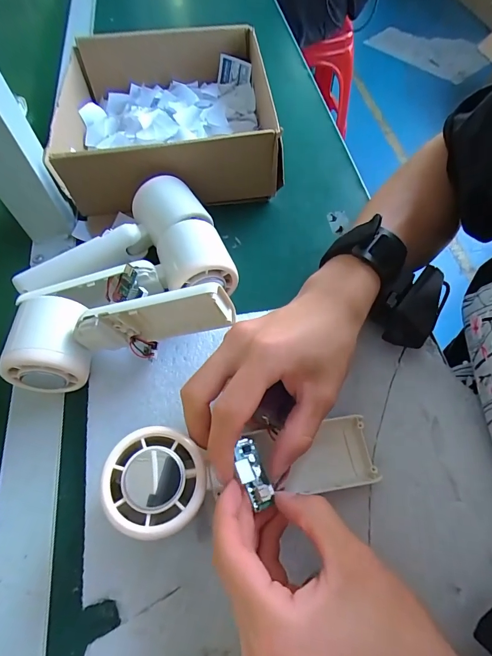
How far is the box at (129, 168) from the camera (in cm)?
40.3
